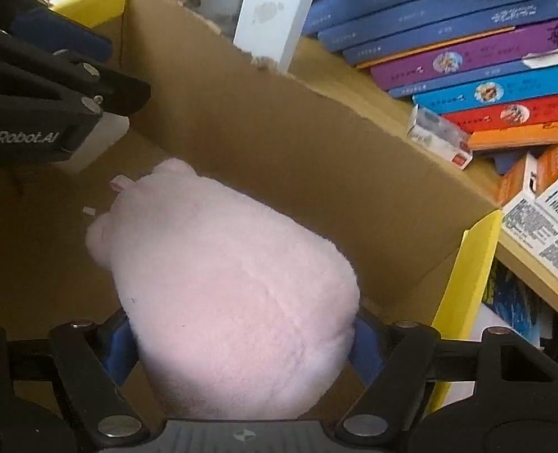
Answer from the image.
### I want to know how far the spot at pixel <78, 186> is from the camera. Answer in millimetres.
About 250 millimetres

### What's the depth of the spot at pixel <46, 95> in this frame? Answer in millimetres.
About 90 millimetres

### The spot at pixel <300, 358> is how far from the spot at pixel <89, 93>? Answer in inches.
About 4.0 inches

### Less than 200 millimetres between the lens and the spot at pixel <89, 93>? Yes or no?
Yes

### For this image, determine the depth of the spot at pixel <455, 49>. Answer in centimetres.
About 27.4 centimetres

